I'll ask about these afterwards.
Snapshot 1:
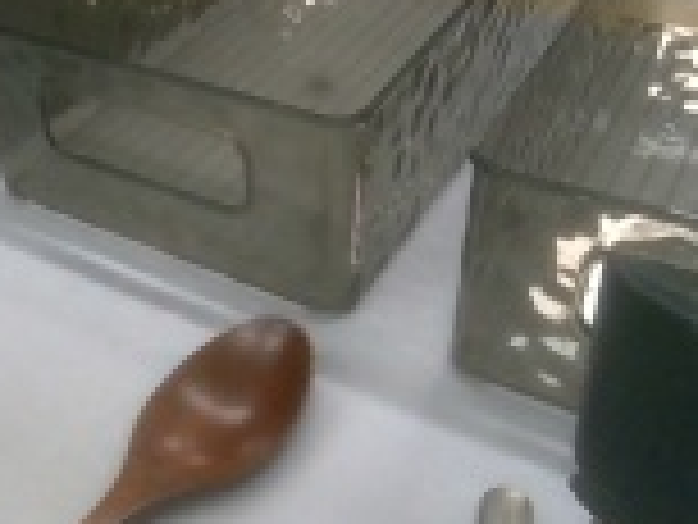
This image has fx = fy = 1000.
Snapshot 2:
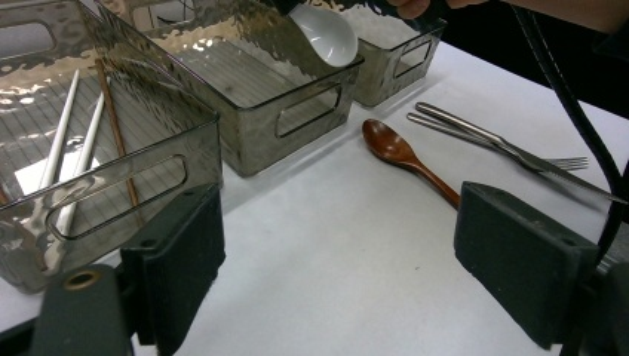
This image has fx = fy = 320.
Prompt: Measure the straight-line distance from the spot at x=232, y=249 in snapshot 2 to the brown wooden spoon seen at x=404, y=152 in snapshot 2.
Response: 19.1 cm

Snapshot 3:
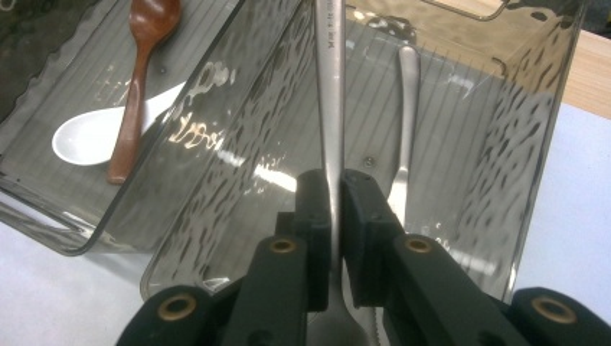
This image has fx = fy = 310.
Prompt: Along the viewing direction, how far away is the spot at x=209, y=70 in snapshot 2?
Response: 41.0 cm

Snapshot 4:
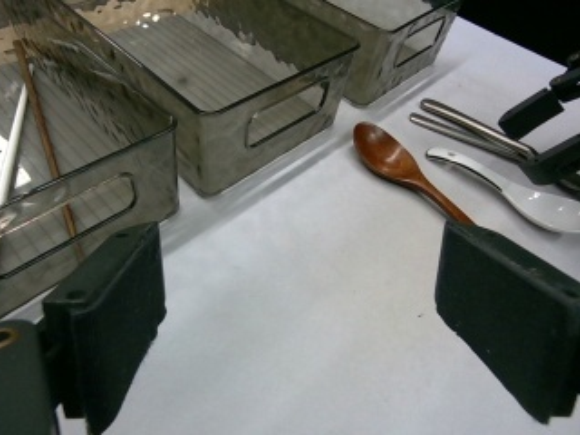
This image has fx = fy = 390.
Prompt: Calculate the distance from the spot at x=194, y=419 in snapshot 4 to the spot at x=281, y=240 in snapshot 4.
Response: 12.3 cm

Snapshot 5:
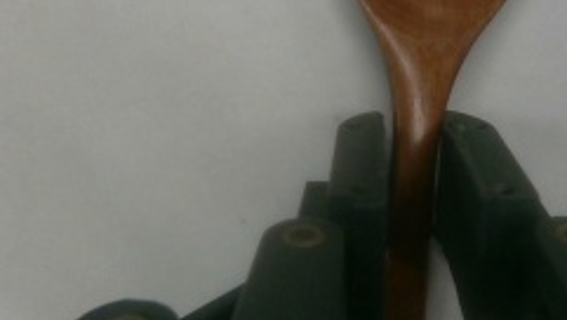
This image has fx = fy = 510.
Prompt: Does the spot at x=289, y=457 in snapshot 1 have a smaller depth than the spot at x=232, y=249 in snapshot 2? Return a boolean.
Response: False

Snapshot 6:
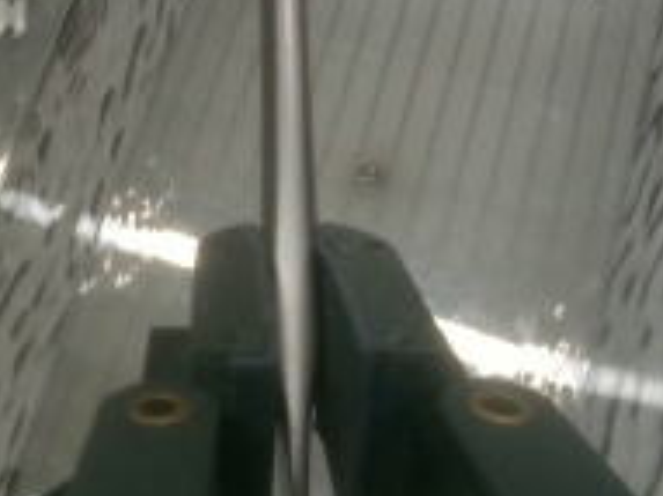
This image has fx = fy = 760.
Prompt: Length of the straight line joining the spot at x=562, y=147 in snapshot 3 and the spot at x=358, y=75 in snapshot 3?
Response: 16.5 cm

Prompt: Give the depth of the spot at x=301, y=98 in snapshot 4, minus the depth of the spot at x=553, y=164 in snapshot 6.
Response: 12.7 cm

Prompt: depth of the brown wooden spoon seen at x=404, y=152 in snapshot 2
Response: 32.5 cm

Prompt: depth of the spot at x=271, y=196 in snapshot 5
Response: 11.6 cm

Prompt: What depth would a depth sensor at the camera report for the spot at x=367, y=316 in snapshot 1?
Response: 33.3 cm

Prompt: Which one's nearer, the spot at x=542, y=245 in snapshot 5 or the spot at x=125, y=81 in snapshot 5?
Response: The spot at x=542, y=245 in snapshot 5

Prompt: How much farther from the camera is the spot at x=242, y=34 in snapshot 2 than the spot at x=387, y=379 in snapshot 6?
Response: 37.6 cm

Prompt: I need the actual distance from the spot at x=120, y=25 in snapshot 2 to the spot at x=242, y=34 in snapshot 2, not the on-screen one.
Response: 17.1 cm

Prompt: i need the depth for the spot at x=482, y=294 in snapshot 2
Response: 24.5 cm

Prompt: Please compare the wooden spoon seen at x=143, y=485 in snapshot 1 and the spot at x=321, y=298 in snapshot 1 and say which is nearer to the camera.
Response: The wooden spoon seen at x=143, y=485 in snapshot 1

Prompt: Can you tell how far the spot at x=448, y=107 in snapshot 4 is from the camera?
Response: 39.1 cm

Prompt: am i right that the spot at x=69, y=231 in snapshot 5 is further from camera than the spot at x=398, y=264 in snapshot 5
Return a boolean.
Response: True

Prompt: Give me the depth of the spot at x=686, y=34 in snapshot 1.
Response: 47.7 cm

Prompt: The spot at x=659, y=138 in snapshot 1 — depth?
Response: 41.8 cm

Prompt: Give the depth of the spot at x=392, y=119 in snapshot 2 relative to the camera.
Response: 38.9 cm

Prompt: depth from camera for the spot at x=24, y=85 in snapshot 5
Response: 12.6 cm

